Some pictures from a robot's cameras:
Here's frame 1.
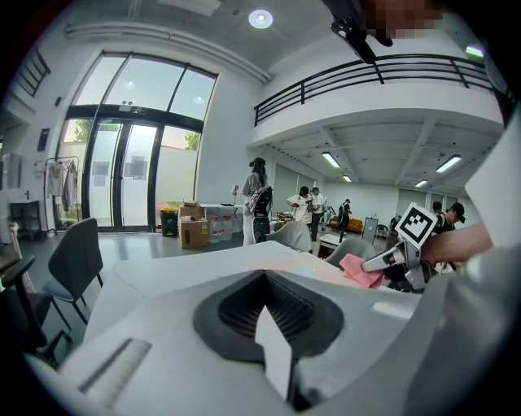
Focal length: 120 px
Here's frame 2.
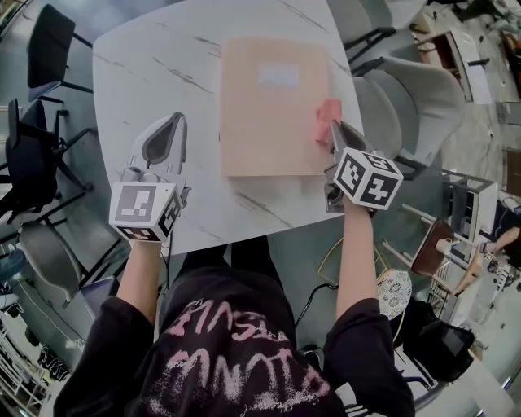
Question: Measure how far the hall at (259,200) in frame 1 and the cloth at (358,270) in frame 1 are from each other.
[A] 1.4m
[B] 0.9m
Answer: A

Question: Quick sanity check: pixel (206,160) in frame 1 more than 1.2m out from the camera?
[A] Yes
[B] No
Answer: A

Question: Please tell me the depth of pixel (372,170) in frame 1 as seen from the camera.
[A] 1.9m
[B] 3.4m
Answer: B

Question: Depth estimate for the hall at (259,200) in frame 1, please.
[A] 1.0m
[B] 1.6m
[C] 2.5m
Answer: B

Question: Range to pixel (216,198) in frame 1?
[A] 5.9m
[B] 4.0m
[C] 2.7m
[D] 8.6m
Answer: C

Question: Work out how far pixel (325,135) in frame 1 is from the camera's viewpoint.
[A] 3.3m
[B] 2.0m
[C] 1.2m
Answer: B

